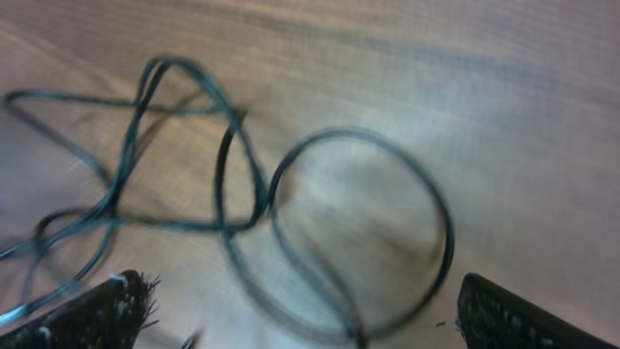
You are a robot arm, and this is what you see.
Q1. How much distance separates the camera from the surface at column 78, row 213 in mm? Leave out the unit.
A1. 274

Q2. How much distance separates the camera from the surface at column 364, row 184 in mm? Leave out the unit.
A2. 214

Q3. How much distance separates the camera from the surface at column 296, row 325 in mm? Leave out the unit.
A3. 226

Q4. How much distance separates the camera from the surface at column 48, row 299 in mm? Leave out the unit.
A4. 283

Q5. How much distance separates the camera from the surface at column 281, row 296 in mm? Leave out the unit.
A5. 229

